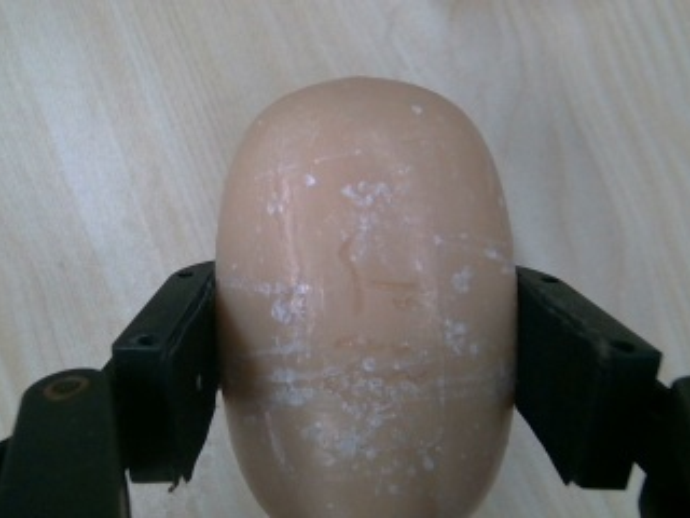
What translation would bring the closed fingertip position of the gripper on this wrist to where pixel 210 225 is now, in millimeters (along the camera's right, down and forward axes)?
(-45, -17, 35)

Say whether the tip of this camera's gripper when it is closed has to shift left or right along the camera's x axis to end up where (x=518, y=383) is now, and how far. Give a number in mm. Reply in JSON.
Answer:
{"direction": "right", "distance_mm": 30}

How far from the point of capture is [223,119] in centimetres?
14.9

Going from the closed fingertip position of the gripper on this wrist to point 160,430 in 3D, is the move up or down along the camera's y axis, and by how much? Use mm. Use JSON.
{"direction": "down", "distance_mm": 18}

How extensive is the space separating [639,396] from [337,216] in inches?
1.92

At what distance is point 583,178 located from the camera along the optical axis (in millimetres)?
157

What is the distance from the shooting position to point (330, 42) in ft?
0.498

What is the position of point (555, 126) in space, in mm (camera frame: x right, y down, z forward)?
(68, -43, 157)

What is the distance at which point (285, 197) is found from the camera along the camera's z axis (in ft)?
0.237

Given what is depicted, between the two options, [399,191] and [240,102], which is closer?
[399,191]

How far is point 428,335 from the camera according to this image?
0.071 metres

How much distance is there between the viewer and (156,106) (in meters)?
0.147

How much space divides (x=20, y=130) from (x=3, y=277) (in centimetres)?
4.8

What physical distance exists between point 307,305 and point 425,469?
3.1cm

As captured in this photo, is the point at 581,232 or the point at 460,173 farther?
the point at 581,232

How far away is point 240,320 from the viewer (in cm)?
7.5

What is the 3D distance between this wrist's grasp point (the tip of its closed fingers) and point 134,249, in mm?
77

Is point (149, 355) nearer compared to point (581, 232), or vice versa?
point (149, 355)

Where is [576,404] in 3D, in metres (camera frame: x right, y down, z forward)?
(0.034, 0.021, 0.071)

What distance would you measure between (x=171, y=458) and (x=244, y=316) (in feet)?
0.077

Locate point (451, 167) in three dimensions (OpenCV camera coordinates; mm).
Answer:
(17, -15, 77)

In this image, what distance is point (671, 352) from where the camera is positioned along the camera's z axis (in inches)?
6.26

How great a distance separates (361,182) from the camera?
0.236ft

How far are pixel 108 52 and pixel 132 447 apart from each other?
132 millimetres
